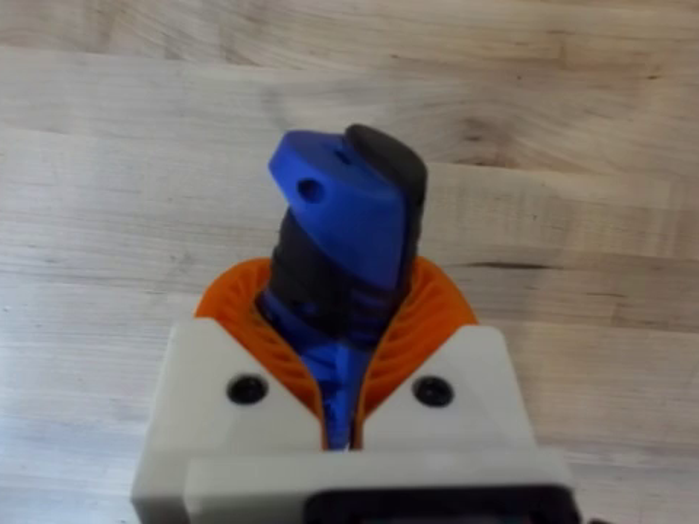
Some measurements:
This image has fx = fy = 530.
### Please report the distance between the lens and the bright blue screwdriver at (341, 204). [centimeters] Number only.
15.1

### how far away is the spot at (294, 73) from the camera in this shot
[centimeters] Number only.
30.2

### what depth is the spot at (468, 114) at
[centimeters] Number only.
31.0

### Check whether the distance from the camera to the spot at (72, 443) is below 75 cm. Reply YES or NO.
YES.

